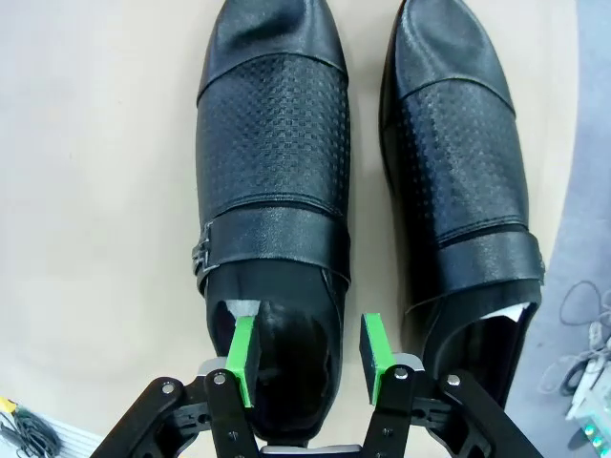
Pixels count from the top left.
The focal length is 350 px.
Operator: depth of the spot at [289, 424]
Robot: Roughly 15.9 centimetres.
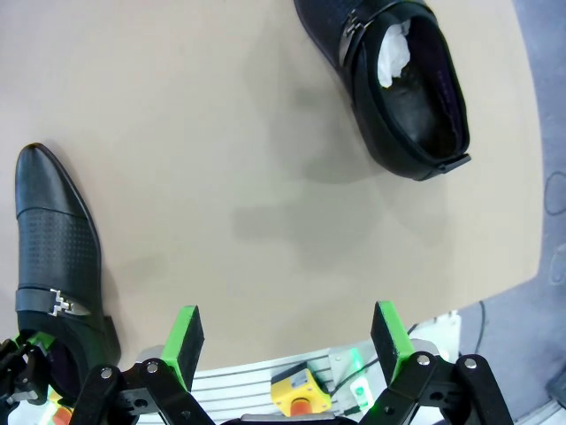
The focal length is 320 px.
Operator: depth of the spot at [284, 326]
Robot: Roughly 33.0 centimetres.
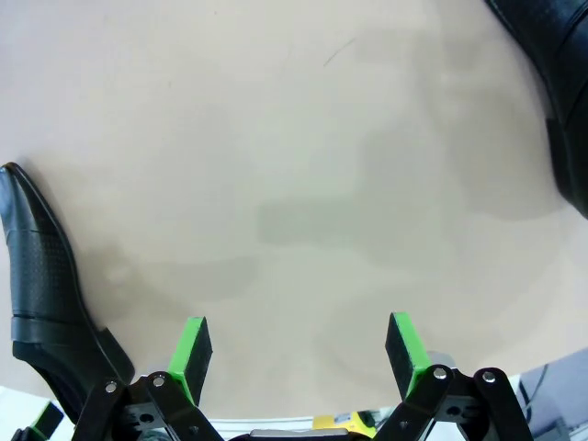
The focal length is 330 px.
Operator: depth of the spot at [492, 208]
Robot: Roughly 21.0 centimetres.
